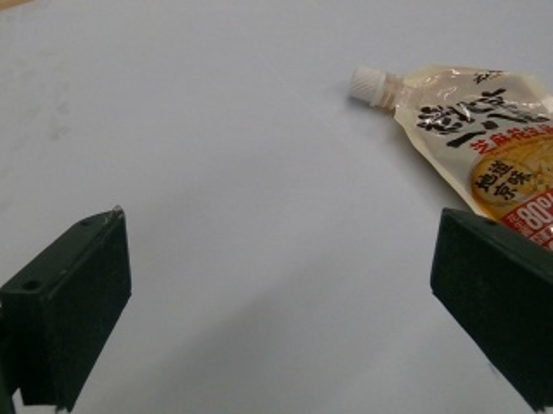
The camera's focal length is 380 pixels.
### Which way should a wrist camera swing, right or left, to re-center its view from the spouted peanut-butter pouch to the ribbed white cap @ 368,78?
left

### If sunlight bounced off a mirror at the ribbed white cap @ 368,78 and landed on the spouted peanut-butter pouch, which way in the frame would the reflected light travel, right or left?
right

